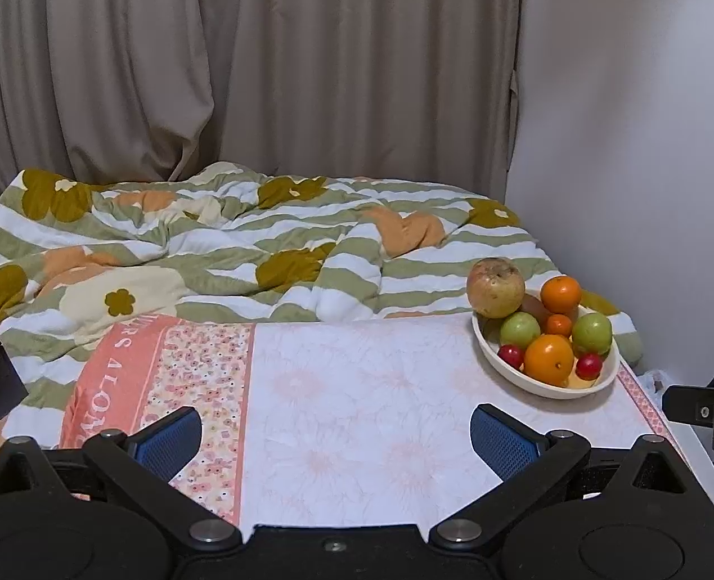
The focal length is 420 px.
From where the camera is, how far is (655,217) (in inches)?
32.44

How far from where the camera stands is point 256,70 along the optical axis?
1272mm

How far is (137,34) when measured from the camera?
103.2 cm

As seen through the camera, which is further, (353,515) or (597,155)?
(597,155)

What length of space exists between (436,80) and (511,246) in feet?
2.490

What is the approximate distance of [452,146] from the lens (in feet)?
5.215

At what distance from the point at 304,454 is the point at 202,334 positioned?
8.10 inches

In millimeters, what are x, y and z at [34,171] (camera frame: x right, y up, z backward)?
(-945, 370, -938)

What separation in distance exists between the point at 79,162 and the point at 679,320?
1.878 m

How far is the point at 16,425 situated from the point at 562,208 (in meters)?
1.499

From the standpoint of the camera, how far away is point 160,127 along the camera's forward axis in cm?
122.3

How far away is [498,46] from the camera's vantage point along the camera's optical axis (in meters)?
1.297

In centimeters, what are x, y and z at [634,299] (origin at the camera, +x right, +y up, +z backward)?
(72.1, -1.2, -92.0)

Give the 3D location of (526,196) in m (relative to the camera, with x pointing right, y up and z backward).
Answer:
(0.610, 0.340, -1.405)

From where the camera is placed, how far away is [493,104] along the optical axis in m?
1.423

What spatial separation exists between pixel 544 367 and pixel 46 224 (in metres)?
1.180

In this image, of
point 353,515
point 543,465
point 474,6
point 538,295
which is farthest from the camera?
point 474,6

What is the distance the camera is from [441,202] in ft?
4.262

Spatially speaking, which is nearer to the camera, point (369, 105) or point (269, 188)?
point (269, 188)

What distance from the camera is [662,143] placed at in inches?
30.04

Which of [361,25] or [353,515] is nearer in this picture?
[353,515]

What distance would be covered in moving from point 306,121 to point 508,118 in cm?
74.4

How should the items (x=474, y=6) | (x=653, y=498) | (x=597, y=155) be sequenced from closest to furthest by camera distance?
(x=653, y=498) → (x=597, y=155) → (x=474, y=6)
